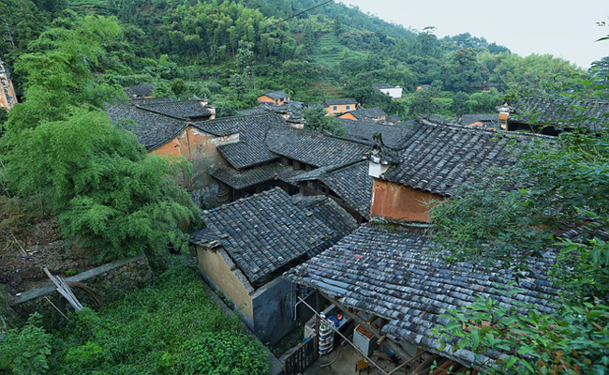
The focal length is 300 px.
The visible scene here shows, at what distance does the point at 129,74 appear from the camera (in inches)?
2025

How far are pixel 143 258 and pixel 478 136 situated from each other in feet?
34.7

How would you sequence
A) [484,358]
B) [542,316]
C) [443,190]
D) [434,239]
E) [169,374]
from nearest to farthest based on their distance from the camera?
1. [542,316]
2. [484,358]
3. [434,239]
4. [169,374]
5. [443,190]

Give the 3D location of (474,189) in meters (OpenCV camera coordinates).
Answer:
(2.57, 0.04, 4.48)

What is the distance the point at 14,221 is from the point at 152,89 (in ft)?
125

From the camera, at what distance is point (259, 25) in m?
74.2

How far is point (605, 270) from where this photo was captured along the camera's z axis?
249 centimetres

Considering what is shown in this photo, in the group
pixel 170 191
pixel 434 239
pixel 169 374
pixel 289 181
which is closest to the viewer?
pixel 434 239

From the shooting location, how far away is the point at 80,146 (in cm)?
768

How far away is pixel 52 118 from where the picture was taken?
9.01 meters

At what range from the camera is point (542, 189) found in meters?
3.69

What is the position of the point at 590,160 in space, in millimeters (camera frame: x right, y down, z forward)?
(3335, -311, 3457)

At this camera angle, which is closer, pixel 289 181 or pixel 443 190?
pixel 443 190

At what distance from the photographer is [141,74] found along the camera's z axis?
52.6 metres

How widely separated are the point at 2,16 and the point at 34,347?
54.6 m

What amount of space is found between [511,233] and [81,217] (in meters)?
9.01

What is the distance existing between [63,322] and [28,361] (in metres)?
2.86

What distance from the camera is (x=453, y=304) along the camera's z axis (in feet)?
15.8

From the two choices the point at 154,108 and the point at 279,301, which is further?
the point at 154,108

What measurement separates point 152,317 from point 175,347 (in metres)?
1.40

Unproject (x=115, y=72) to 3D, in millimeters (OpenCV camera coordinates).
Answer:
(-30962, -18823, 48656)

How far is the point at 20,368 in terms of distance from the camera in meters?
4.79
